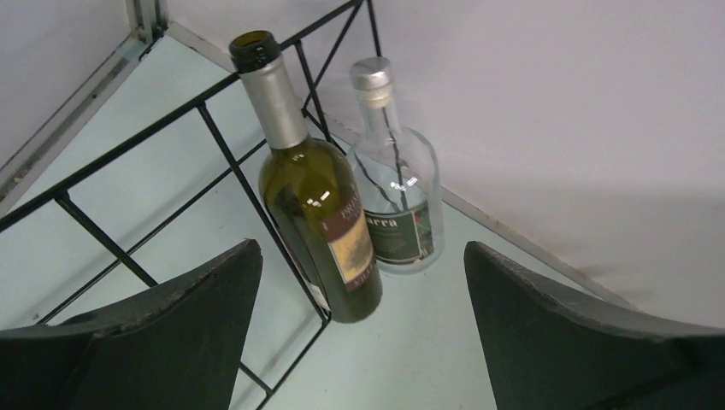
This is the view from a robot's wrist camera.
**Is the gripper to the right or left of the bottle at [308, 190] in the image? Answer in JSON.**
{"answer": "right"}

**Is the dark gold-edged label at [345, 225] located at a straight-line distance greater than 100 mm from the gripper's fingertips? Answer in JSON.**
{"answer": true}

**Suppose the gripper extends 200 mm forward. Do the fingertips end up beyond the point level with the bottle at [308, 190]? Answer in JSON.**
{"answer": true}

